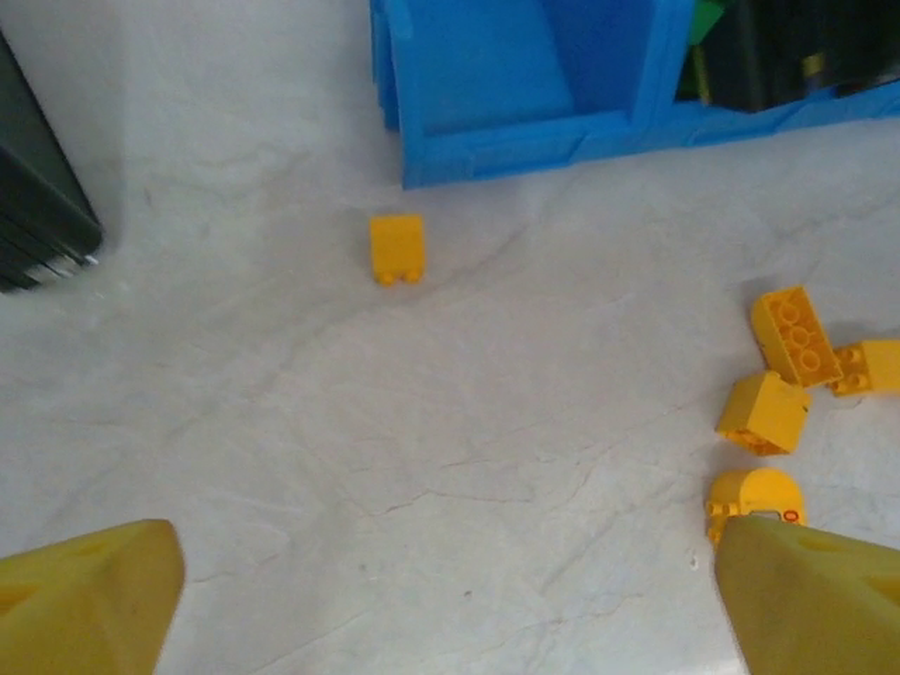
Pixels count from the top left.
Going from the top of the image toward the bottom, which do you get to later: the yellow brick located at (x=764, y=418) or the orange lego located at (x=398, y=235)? the yellow brick
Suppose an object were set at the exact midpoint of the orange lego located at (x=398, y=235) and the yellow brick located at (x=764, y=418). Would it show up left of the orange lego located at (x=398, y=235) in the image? no
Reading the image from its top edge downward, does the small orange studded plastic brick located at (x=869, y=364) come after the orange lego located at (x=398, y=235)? yes
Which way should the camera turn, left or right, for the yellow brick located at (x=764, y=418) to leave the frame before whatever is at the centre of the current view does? left
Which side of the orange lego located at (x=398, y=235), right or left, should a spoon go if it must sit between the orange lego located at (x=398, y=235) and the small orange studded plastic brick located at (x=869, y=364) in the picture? right
